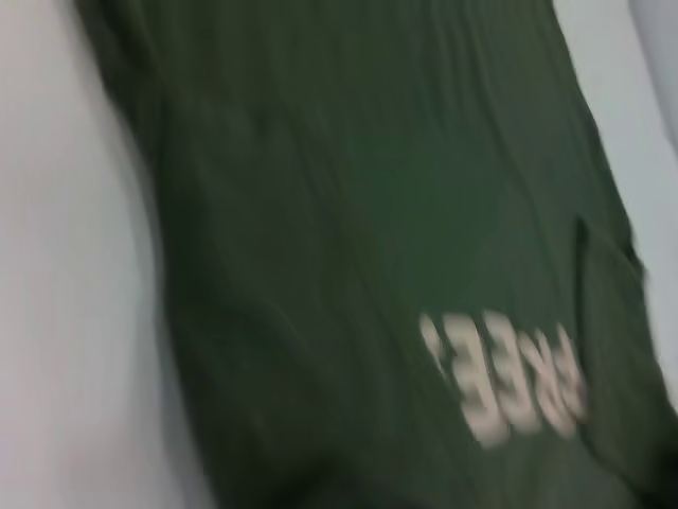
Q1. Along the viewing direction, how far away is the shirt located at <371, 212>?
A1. The shirt located at <371, 212> sits about 0.290 m away.

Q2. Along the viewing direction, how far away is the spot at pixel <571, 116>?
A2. The spot at pixel <571, 116> sits about 0.543 m away.

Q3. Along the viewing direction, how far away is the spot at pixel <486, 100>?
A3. The spot at pixel <486, 100> sits about 0.424 m away.

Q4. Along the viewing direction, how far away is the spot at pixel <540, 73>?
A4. The spot at pixel <540, 73> sits about 0.520 m away.

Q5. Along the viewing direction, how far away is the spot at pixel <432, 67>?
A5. The spot at pixel <432, 67> sits about 0.380 m away.

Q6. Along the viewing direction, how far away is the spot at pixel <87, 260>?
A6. The spot at pixel <87, 260> sits about 0.186 m away.

